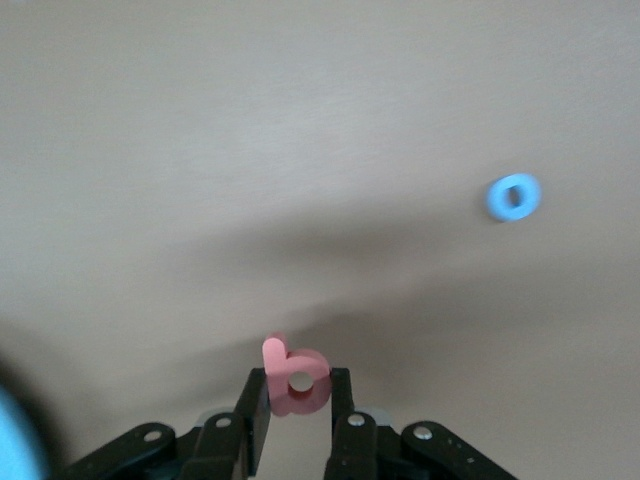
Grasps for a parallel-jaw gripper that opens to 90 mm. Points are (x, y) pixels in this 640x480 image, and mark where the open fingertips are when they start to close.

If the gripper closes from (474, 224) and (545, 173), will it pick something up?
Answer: Yes

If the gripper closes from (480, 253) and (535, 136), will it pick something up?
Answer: Yes

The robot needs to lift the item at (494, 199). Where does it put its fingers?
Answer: [[503, 238], [513, 153]]

